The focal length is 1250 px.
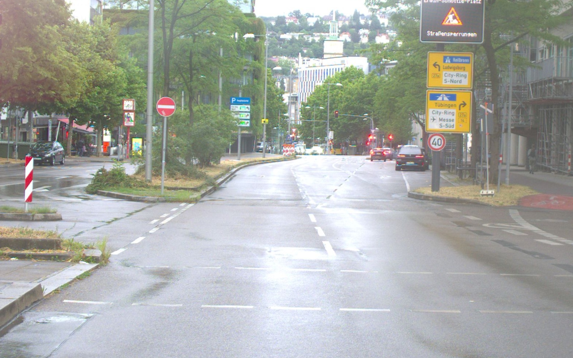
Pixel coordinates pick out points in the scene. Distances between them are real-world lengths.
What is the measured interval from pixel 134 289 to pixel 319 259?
15.5 ft

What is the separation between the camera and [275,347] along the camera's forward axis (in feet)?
33.4

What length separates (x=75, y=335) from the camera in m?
10.4

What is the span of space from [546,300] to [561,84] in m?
66.8

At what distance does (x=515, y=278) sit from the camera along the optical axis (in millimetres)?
15566

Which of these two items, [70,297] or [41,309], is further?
[70,297]

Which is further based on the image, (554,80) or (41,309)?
(554,80)

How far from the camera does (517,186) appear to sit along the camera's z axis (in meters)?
44.5

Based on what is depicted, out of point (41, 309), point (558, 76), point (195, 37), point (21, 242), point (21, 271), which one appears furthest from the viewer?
point (558, 76)

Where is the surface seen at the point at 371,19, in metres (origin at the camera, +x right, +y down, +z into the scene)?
(2.82, -5.28, 41.67)

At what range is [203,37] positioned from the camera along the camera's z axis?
186ft

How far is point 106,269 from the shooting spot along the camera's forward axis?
1580 cm

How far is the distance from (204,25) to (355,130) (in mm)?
16285

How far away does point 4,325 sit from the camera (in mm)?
10564

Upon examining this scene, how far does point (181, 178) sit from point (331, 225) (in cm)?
1981

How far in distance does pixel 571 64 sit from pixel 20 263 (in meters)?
64.3

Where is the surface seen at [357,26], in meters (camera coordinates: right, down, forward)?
(2.36, -5.07, 41.96)

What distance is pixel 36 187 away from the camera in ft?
89.7

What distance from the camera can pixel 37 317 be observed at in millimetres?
11528

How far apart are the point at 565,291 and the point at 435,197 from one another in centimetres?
2503

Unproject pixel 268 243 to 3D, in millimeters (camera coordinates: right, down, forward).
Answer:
(-301, 1074, 20907)

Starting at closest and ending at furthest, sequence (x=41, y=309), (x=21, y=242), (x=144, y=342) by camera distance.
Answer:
(x=144, y=342)
(x=41, y=309)
(x=21, y=242)

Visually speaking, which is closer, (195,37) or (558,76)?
(195,37)
